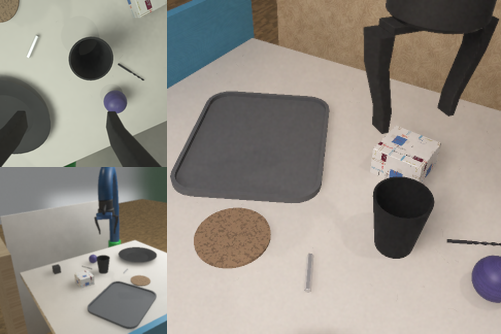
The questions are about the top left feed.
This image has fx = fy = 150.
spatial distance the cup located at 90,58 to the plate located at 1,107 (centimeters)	25.1
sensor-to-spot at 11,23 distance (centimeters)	28.6
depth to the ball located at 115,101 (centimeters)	30.1
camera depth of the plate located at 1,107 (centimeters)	36.0
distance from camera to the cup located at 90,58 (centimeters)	30.9
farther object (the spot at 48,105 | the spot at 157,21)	spot at 48,105
